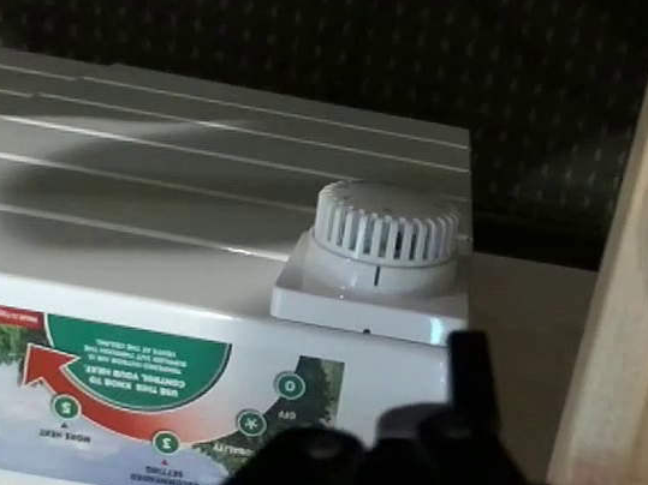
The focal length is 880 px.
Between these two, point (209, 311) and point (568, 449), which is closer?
point (568, 449)

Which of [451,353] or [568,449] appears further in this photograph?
[568,449]

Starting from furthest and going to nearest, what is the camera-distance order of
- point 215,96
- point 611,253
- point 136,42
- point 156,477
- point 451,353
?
point 136,42 → point 215,96 → point 156,477 → point 611,253 → point 451,353

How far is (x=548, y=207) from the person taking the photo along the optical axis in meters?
0.976

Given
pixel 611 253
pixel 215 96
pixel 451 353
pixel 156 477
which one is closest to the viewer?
pixel 451 353

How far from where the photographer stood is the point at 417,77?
958 millimetres

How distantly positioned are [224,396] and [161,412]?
2.8 cm

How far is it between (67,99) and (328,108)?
21.3 centimetres

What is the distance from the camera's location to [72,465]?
395 mm

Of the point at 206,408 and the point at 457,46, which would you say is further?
the point at 457,46

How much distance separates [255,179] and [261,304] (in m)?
0.180

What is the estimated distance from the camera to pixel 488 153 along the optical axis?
3.185 feet

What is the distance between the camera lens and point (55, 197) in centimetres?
46.7

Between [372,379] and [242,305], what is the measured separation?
6.1 cm

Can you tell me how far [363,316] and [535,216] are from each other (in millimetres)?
670

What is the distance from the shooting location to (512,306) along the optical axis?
2.339 feet

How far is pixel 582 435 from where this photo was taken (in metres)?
0.244

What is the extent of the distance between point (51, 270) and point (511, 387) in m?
0.317

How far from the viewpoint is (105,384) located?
0.379m

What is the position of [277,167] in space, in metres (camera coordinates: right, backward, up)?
(-0.028, -0.569, 0.047)

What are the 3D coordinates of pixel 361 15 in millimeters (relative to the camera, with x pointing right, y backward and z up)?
(41, -944, 239)

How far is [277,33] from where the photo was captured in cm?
96.5

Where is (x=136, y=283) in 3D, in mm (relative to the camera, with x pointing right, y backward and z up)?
(-75, -375, -17)
